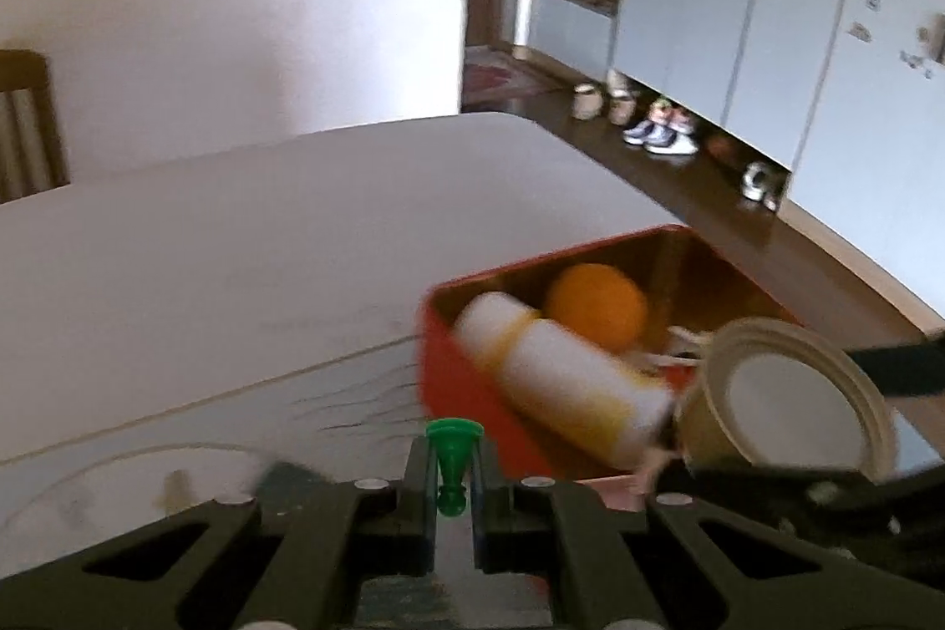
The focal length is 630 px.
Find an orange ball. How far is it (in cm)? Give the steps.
Location: (590, 299)
Edges: (556, 278), (643, 328)
Size in pixels = sqrt((643 - 556)^2 + (328 - 278)^2) = 100 px
Actual size ≈ 5.4 cm
Depth = focal length * actual size / size in pixels = 630 * 5.4 / 100 = 34.0 cm
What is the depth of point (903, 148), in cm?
146.2
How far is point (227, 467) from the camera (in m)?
0.29
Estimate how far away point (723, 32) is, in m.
1.93
